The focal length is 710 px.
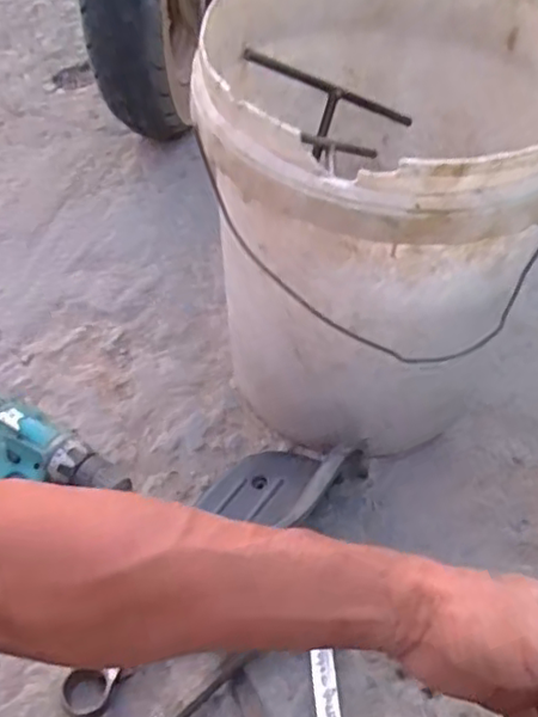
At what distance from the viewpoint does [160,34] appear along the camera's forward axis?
2.743 ft

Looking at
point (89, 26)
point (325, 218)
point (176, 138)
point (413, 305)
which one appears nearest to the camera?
point (325, 218)

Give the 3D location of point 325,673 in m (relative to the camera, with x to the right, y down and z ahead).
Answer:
(0.045, 0.248, 0.553)

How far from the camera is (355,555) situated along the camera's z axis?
37.0 cm

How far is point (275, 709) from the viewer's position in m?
0.561

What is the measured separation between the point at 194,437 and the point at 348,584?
386 mm

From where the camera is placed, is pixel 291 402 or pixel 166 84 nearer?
pixel 291 402

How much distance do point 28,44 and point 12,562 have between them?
3.792 feet

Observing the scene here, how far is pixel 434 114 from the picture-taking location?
71.8cm

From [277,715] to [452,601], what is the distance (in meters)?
0.275

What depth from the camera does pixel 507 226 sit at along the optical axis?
46.6 cm

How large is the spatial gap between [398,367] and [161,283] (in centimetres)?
39.0

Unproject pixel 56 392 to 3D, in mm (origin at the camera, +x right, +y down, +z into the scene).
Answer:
(-226, 37, 763)

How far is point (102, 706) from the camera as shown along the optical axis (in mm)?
551

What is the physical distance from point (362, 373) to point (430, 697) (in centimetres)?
27.1

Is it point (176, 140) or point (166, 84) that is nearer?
point (166, 84)

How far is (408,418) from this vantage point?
0.656m

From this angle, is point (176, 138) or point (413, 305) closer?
point (413, 305)

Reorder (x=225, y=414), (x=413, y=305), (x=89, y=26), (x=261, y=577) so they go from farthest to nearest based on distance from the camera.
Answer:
(x=89, y=26), (x=225, y=414), (x=413, y=305), (x=261, y=577)

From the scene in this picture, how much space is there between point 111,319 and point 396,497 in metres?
0.388

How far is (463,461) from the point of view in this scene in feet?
2.338

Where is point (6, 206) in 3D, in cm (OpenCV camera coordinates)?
(-35.0, -20.3, 96.4)

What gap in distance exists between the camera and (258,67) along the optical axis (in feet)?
2.121
